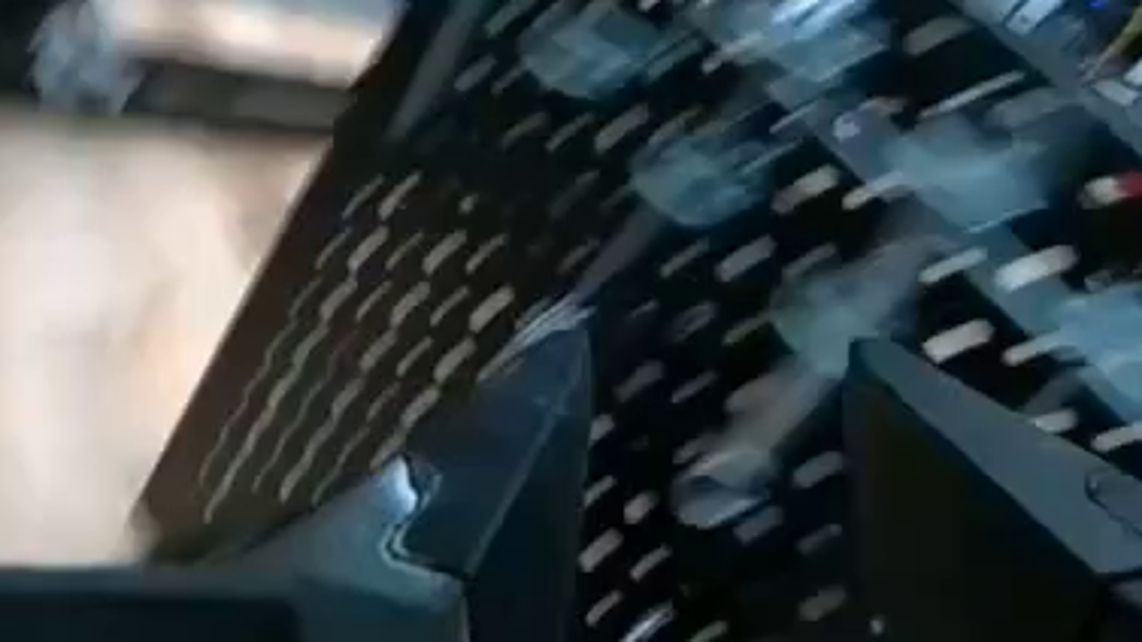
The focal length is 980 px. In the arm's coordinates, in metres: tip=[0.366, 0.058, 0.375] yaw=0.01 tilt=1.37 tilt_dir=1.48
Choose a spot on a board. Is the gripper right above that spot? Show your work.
Board: pixel (561, 198)
Where the gripper would land: below the image
Offset right in the image ≈ 0.005 m
Offset up in the image ≈ 0.131 m
Image right, in the arm's axes = (cos(yaw), sin(yaw)) = (cos(0.01), sin(0.01)) = (1.000, 0.010)
Image up, in the arm's axes = (-sin(yaw), cos(yaw)) = (-0.010, 1.000)
Move = offset right × image right + offset up × image up = 0.005 × (1.000, 0.010) + 0.131 × (-0.010, 1.000) = (0.004, 0.131) m
Goal = tip + move = (0.366, 0.058) + (0.004, 0.131) = (0.370, 0.189) m
Length of the move = √(0.004² + 0.131²) = 0.131 m
Lined up (within 0.02 m)? 0.131 ≥ 0.02, so no
